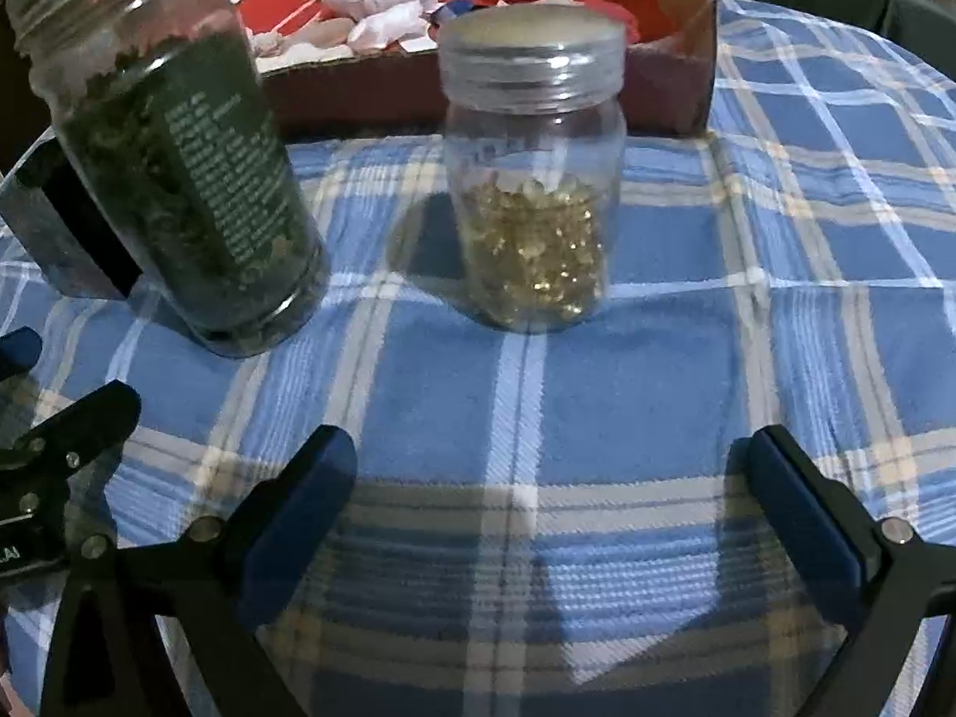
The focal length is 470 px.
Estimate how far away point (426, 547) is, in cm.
9.5
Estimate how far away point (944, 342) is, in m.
0.115
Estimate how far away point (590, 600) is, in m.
0.087
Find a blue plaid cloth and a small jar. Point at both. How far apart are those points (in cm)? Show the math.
Blue plaid cloth: pixel (549, 569), depth ~ 9.2 cm
Small jar: pixel (532, 80), depth ~ 8.3 cm
Difference in the image plane ~ 10.1 cm
Depth difference = 9.2 - 8.3 = 0.9 cm
Straight-line distance = sqrt(difference in the image plane**2 + depth difference**2) = sqrt(10.1**2 + 0.9**2) = 10.1 cm
